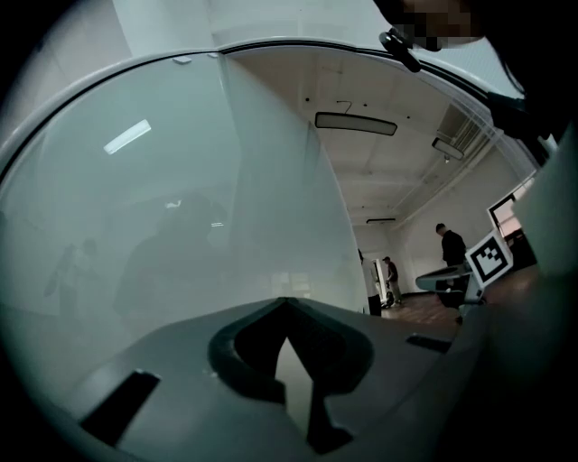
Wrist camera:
depth from camera for the spot at (192,336)
[m]
0.05
Can you estimate how far the spot at (192,336) is from the spot at (385,124), in m?
2.27
Looking at this photo, what's the depth of the spot at (385,124), in m?
1.27
the depth at the spot at (346,119), in m?
1.32
